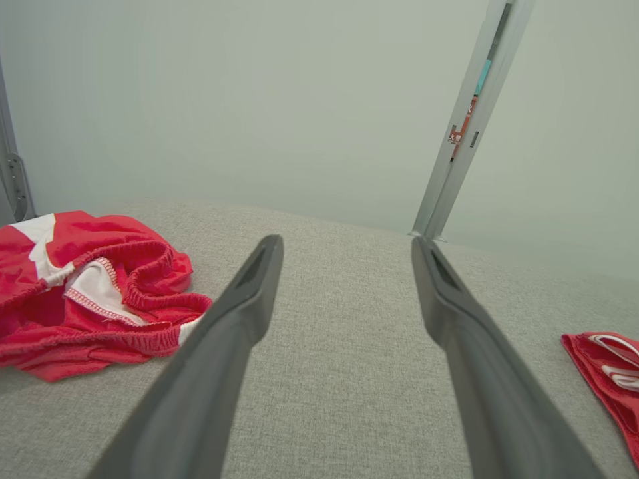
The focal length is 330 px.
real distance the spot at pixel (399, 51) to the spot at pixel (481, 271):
18 inches
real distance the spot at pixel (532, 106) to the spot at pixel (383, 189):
14 inches
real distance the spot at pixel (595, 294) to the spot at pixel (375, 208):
18 inches
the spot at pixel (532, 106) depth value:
25 inches
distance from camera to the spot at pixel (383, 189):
29 inches
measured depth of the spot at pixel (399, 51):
24 inches
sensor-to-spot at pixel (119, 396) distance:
8 inches
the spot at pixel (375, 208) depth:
30 inches
